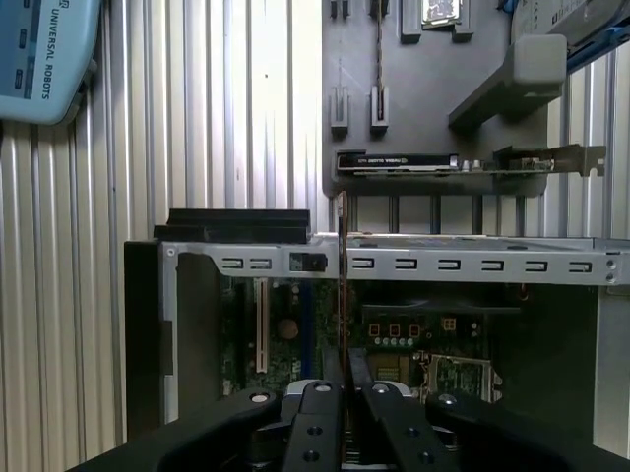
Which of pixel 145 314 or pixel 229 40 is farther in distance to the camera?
pixel 229 40

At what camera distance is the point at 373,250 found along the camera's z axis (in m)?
0.201

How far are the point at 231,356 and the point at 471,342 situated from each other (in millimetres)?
223

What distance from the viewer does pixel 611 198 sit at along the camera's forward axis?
35.8 cm

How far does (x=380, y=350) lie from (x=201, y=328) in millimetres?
162

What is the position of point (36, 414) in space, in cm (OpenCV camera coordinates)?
(-28.6, 17.9, 39.5)

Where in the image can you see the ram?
(341, 286)

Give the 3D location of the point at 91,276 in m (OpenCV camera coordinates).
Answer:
(-0.225, 0.037, 0.386)

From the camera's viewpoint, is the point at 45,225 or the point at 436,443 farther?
the point at 45,225

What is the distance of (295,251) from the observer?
0.668 feet

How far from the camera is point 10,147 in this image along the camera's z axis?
0.388 metres

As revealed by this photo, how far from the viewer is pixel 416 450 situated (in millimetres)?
82

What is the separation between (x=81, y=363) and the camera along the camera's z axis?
39.0 centimetres

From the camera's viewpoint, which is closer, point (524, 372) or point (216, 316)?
point (524, 372)

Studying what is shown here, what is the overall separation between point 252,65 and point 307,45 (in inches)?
2.18

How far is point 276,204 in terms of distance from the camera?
14.65 inches

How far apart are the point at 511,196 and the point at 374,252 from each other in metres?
0.230

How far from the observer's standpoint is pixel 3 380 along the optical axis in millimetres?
398
